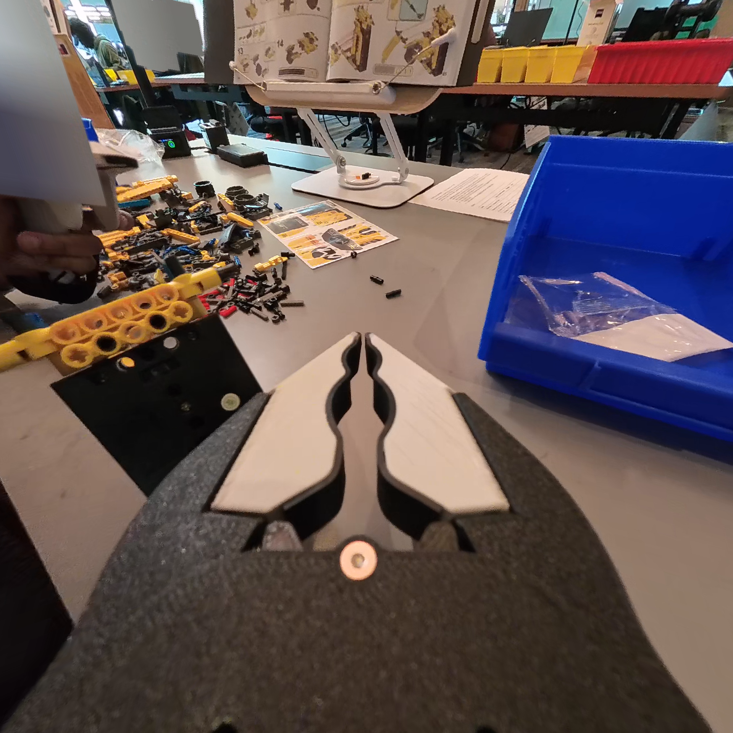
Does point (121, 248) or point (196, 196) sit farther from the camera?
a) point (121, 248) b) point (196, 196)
b)
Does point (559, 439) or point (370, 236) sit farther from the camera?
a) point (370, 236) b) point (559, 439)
a)
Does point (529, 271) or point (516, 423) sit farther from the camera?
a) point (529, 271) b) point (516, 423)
a)
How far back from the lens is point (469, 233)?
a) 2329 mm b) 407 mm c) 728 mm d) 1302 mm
b)
